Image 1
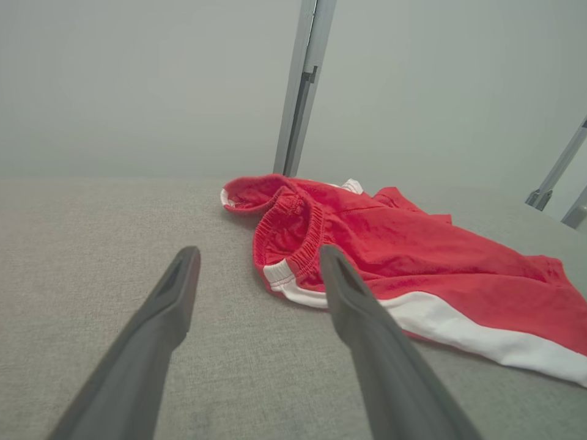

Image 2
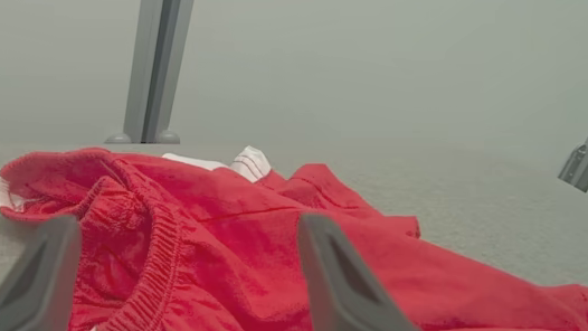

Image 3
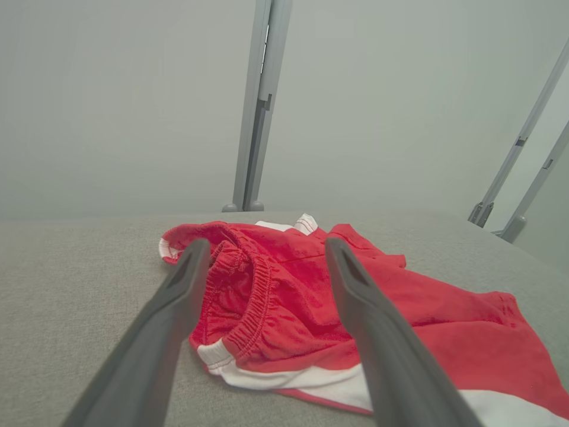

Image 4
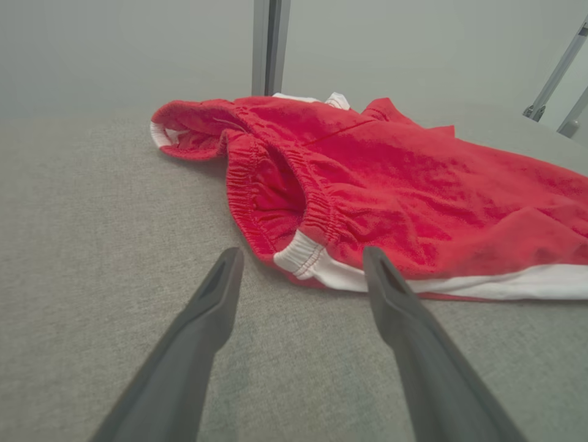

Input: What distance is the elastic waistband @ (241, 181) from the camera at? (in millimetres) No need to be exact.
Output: About 172 mm.
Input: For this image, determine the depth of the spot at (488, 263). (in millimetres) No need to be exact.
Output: About 165 mm.
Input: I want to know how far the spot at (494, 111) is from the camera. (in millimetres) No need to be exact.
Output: About 457 mm.
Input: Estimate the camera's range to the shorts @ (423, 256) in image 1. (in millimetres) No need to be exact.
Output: About 274 mm.
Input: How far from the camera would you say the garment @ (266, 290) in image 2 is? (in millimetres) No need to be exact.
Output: About 268 mm.
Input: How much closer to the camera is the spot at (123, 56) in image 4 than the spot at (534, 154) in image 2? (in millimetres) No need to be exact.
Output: 705 mm.
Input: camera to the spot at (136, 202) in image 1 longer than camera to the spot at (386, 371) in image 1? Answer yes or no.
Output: Yes.
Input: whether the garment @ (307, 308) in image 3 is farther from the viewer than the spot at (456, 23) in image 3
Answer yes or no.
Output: No.
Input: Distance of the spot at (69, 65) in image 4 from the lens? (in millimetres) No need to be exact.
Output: About 453 mm.
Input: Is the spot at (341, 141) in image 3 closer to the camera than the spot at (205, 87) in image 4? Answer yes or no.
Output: No.
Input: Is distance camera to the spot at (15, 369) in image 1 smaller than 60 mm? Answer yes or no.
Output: No.
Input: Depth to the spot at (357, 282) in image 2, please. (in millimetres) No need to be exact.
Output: About 89 mm.
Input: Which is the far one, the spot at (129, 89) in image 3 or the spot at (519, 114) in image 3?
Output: The spot at (519, 114) in image 3.
